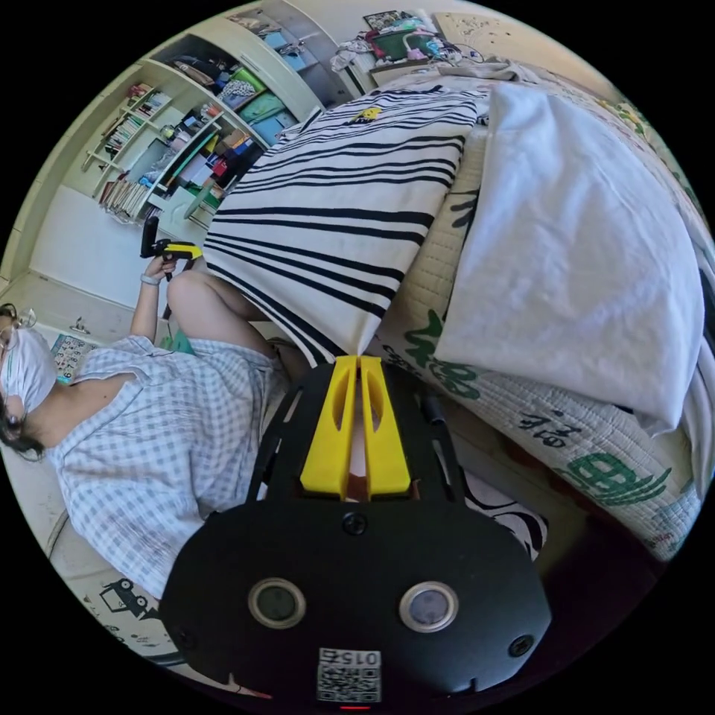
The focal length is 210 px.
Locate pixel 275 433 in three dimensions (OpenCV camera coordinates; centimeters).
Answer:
(-3.0, 2.8, 7.3)

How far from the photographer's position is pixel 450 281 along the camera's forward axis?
142mm

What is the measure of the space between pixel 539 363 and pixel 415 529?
6.7cm

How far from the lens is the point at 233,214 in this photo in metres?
0.312

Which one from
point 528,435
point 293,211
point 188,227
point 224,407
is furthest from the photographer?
point 188,227

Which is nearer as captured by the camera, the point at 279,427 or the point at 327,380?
the point at 279,427

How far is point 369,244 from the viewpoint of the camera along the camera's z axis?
172mm

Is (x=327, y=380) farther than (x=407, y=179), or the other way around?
(x=407, y=179)

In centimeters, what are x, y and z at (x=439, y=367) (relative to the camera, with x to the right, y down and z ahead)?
(7.7, 0.6, 18.5)

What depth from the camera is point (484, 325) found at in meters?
0.078

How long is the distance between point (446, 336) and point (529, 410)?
0.381 feet

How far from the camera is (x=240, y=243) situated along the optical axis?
11.34 inches

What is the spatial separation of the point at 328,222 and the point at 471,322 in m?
0.191

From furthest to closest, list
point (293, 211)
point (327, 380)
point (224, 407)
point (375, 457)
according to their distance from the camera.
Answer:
point (224, 407)
point (293, 211)
point (327, 380)
point (375, 457)

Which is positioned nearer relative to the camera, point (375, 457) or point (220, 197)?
point (375, 457)

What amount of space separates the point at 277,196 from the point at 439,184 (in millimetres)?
243

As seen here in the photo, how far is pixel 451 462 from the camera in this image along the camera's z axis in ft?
0.209

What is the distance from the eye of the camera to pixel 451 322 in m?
0.095

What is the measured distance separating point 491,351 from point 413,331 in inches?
4.30

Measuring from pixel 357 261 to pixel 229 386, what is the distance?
1.056ft

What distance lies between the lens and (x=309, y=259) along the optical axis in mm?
208

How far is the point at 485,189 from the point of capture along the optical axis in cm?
8.0

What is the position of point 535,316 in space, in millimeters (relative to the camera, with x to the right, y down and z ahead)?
(66, -16, 59)
